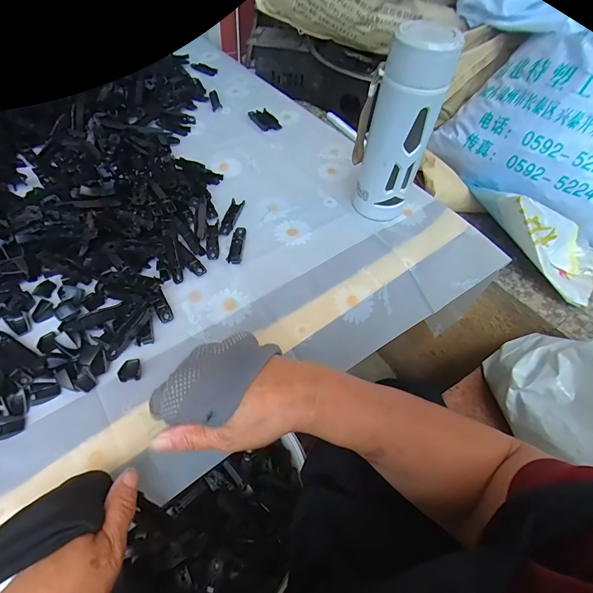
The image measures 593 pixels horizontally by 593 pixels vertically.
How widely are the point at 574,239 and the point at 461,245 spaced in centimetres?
26.6

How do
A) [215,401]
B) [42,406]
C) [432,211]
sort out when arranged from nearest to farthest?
1. [215,401]
2. [42,406]
3. [432,211]

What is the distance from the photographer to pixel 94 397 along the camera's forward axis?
1.062ft

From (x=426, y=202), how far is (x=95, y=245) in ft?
1.46

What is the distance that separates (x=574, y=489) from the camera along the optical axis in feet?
0.72

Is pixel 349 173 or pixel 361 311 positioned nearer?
pixel 361 311

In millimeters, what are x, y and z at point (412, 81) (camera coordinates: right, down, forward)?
(113, -210, 336)

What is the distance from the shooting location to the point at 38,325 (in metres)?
0.36

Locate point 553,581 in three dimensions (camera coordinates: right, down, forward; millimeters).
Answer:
(125, 138, 168)

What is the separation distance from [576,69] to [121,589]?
892 millimetres

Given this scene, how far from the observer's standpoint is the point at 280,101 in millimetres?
642

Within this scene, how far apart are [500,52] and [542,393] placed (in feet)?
2.10

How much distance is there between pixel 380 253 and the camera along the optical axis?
435 millimetres

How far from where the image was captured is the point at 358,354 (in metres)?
0.39

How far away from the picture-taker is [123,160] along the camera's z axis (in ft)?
1.57

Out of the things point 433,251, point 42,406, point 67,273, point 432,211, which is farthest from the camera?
point 432,211

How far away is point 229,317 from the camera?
0.38 metres

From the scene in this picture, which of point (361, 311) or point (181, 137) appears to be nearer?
point (361, 311)

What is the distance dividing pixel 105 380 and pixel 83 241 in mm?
174

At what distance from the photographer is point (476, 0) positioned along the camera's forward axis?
0.63m

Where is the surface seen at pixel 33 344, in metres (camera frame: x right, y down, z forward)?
(-0.261, 0.048, 0.343)

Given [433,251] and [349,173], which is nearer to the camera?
[433,251]

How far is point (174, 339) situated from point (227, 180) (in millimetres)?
265
